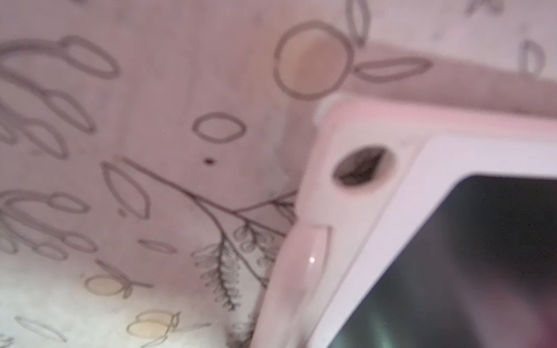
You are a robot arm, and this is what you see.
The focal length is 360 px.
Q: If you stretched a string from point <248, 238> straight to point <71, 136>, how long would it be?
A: 3.1 centimetres
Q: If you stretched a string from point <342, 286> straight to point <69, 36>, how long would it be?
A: 5.9 centimetres
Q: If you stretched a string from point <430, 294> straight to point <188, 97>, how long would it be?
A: 6.7 centimetres
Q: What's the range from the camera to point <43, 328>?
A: 7.5 centimetres
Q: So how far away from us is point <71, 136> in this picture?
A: 4.3 centimetres
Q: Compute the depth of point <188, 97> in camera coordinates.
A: 4.1 centimetres
